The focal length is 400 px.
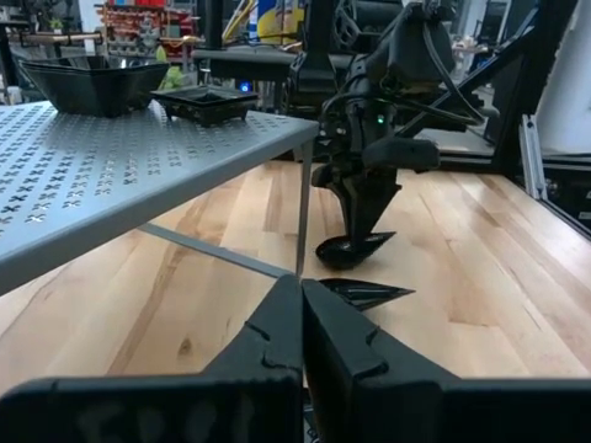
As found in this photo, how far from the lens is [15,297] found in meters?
0.346

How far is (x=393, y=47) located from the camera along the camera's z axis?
0.357 m

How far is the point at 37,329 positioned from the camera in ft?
1.028

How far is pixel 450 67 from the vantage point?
0.351 m

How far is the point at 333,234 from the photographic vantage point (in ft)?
1.627

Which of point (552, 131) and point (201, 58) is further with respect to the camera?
point (552, 131)

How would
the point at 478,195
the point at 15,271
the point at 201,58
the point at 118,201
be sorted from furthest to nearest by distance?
the point at 201,58 → the point at 478,195 → the point at 118,201 → the point at 15,271

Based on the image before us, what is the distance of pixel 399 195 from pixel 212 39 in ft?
2.516

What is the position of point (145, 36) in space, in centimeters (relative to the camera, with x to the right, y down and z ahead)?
(-140.4, -173.6, 364.1)

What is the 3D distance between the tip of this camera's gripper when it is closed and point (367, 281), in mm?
274

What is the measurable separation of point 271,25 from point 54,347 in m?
1.229

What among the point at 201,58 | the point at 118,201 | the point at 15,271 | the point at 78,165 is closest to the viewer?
the point at 15,271

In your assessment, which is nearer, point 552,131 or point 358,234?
point 358,234

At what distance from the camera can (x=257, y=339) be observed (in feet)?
0.228

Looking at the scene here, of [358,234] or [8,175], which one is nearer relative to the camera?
[8,175]

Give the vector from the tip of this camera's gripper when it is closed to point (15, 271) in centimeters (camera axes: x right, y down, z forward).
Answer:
(-9.8, -0.3, 1.9)

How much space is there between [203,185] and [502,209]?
50.4 cm

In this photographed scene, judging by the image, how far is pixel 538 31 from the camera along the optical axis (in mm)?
632

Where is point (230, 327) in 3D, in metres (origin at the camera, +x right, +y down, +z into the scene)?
(-0.056, 0.091, 0.336)

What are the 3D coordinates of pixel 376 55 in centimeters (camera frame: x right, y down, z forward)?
(7.7, -16.0, 39.1)

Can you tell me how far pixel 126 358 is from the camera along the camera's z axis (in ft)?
0.968

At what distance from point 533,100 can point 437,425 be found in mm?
770

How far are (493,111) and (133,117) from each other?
650 millimetres

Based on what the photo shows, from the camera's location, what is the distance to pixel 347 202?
0.434 metres

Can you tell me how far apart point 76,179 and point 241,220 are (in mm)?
323

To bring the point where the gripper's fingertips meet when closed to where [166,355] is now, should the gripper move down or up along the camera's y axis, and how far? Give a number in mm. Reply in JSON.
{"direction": "down", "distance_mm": 84}

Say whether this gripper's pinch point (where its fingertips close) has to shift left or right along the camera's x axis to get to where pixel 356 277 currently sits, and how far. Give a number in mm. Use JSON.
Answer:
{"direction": "right", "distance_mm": 59}
